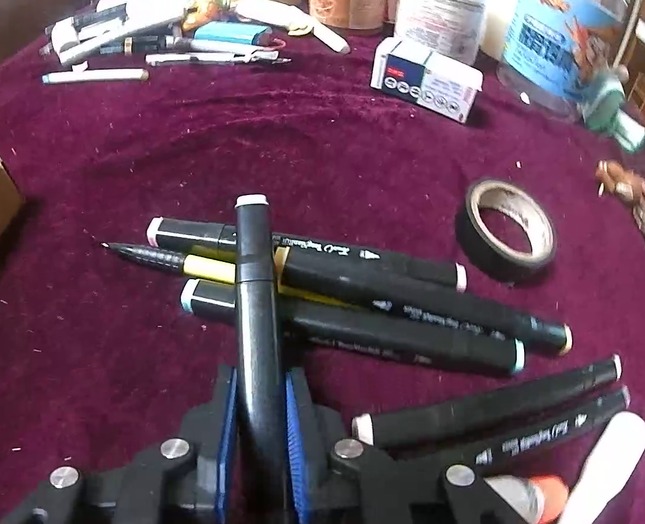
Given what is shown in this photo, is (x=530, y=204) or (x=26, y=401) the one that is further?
(x=530, y=204)

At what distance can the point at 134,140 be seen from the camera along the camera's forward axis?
208mm

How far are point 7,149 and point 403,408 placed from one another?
330 millimetres

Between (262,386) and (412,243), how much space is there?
0.109m

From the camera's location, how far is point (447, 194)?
7.90 inches

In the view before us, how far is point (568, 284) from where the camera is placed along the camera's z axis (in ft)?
0.576

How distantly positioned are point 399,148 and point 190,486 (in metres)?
0.211

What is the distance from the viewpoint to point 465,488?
0.065m

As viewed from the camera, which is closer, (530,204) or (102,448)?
(102,448)

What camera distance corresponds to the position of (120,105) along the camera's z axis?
0.232 meters

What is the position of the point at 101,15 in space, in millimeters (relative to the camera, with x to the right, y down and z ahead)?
(-281, -349, 347)

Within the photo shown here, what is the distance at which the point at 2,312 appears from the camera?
0.436ft

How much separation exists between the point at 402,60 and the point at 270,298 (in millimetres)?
204

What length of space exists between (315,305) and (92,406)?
0.333ft

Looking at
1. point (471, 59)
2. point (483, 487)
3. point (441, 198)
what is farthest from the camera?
point (471, 59)

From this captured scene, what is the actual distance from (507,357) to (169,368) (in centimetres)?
13.8

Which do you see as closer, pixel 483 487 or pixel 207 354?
pixel 483 487

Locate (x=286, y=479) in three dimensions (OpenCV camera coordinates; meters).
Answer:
(-0.008, 0.061, 0.090)

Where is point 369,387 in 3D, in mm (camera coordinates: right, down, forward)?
(20, 49, 137)

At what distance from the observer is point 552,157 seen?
0.241 m

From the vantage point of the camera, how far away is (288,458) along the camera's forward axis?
94 millimetres

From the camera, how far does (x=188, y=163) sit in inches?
7.74

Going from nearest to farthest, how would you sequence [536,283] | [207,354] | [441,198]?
[207,354]
[536,283]
[441,198]
